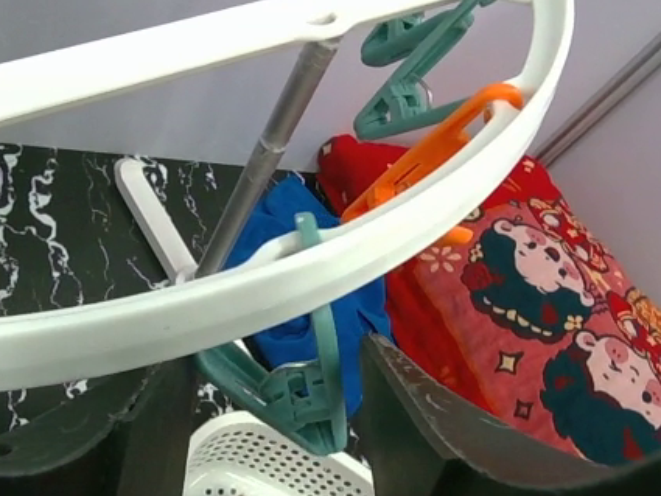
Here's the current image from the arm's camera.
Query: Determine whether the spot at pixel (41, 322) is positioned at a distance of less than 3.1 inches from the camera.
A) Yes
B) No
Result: B
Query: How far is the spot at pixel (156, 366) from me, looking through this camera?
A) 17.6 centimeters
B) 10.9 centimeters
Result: B
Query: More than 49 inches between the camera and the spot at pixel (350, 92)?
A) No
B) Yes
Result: A
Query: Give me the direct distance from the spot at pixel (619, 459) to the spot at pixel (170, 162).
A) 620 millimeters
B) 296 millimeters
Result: A
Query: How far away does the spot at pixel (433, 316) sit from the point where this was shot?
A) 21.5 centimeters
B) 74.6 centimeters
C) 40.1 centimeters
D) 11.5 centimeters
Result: B
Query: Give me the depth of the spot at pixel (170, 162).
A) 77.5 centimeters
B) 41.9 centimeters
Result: A
